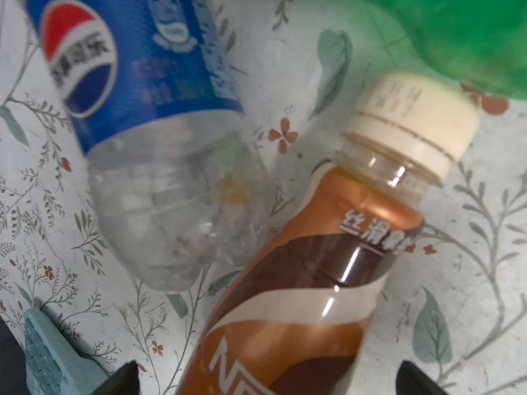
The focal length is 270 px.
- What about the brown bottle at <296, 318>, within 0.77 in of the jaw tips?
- no
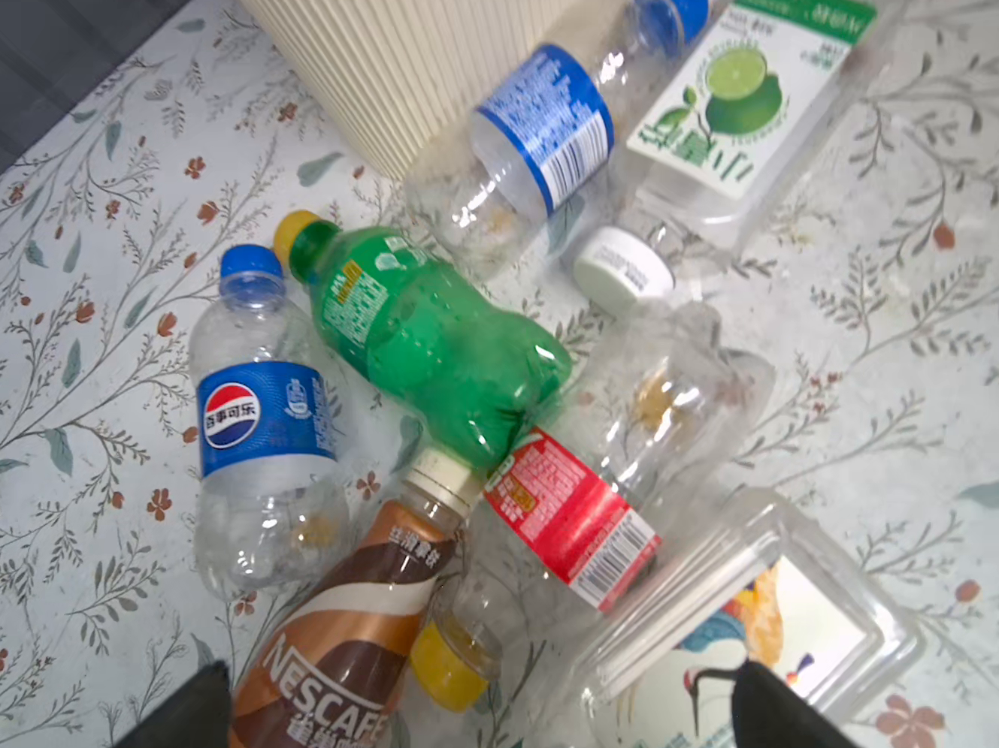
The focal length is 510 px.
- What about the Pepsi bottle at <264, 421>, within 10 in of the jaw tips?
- yes
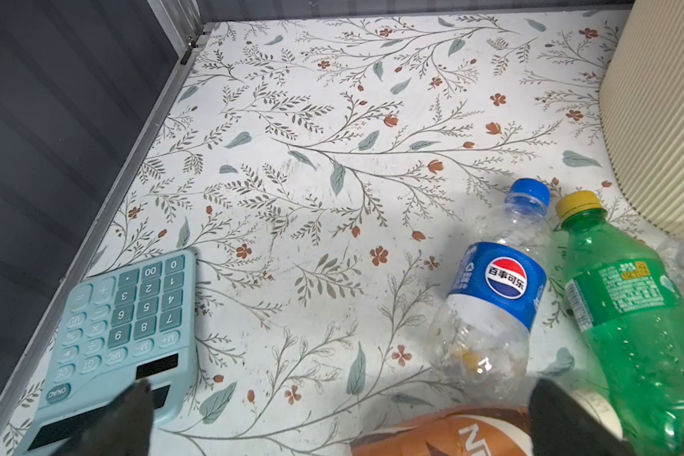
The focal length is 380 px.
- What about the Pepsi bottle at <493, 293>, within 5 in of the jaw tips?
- no
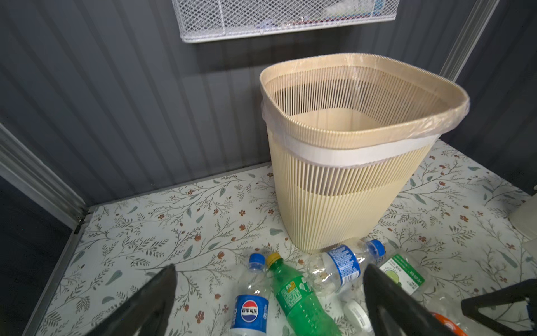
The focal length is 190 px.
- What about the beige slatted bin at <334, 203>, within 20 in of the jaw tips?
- yes
